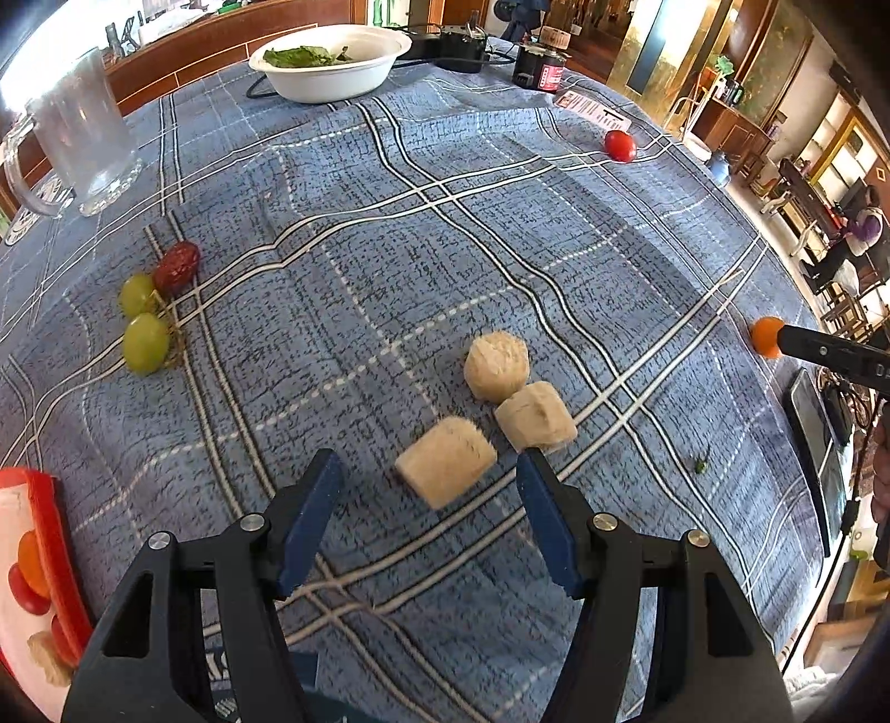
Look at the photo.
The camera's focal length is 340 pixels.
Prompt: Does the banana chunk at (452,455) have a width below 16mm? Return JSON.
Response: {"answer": false}

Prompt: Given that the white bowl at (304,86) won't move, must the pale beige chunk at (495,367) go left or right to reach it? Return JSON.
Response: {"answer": "left"}

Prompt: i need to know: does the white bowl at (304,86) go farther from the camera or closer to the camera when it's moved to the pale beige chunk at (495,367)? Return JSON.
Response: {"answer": "closer"}

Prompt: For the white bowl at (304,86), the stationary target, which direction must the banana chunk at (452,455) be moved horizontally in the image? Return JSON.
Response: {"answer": "left"}

